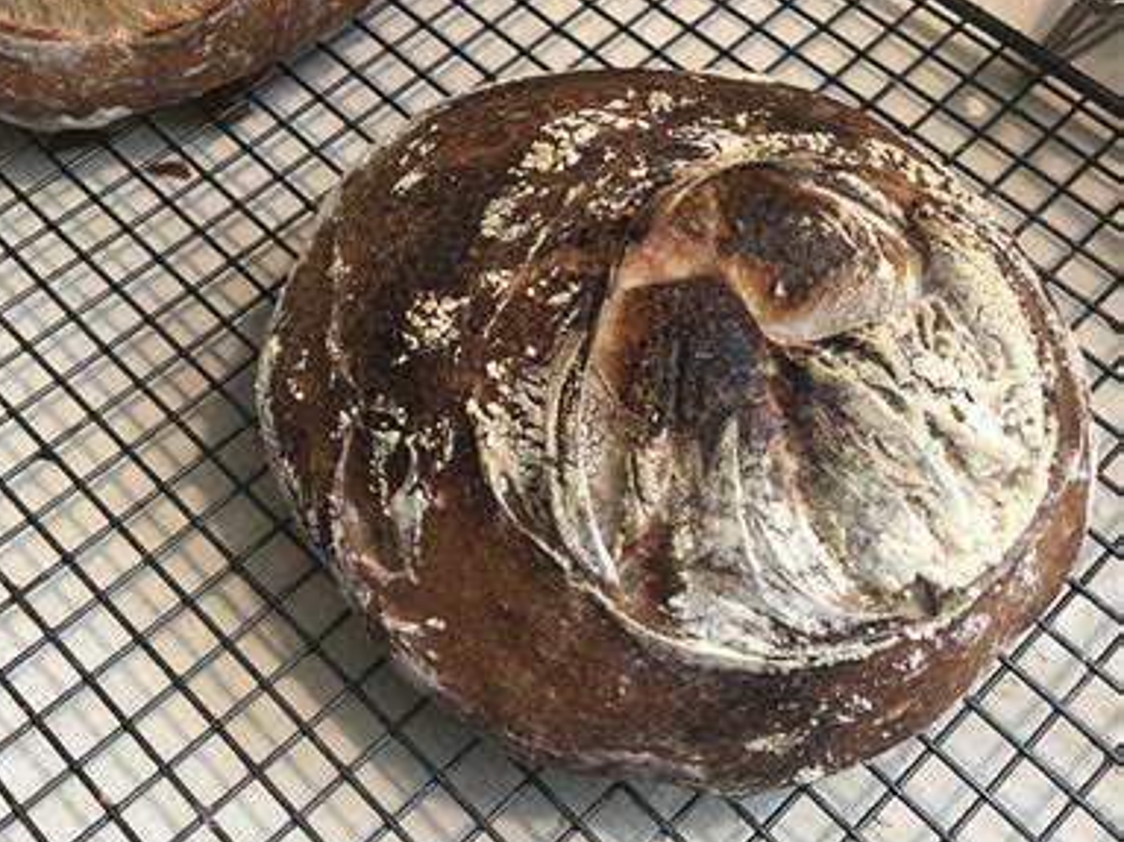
(1) does the spot at (650, 338) exceed 44 centimetres in distance from the camera
A. No
B. Yes
Solution: B
(2) Taking 88 centimetres as the threshold, is the dark crusty bread loaf near (676, 421) beyond it from the camera?
A. Yes
B. No
Solution: B
(3) Let me know the depth of the spot at (864, 66).
A. 168.8 centimetres
B. 77.5 centimetres
C. 801.0 centimetres
D. 367.7 centimetres
Solution: B
(4) Work out which of the spot at (1046, 110) and the spot at (195, 714) is closer to the camera.
A. the spot at (1046, 110)
B. the spot at (195, 714)
Solution: B
(5) Tell me the distance between the spot at (864, 66) and the dark crusty bread loaf near (676, 421).
A. 41.6 centimetres
B. 21.3 centimetres
Solution: B
(6) Any idea how far the spot at (650, 338) is from the spot at (1046, 110)?
A. 21.5 centimetres
B. 58.5 centimetres
C. 13.1 centimetres
D. 35.5 centimetres
Solution: A
